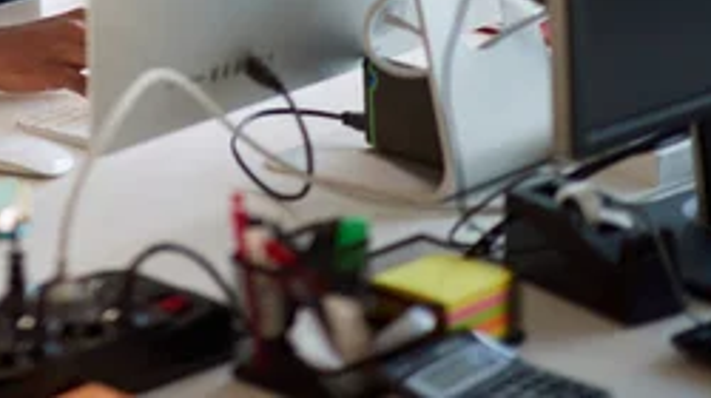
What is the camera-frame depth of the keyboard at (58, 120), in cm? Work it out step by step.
Opposite edges: (15, 124), (92, 124)
Actual size across the view ≈ 6.6 cm
Apparent size = 92 - 15 = 77 px
Focal length ≈ 4140 px
Distance = focal length × actual size / apparent size = 4140 × 6.6 / 77 = 354.9 cm
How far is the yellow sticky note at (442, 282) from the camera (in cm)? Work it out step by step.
Opposite edges: (385, 268), (504, 297)
Actual size across the view ≈ 9.3 cm
Apparent size = √((504 - 385)² + (297 - 268)²) = 122 px
Distance = focal length × actual size / apparent size = 4140 × 9.3 / 122 = 315.6 cm
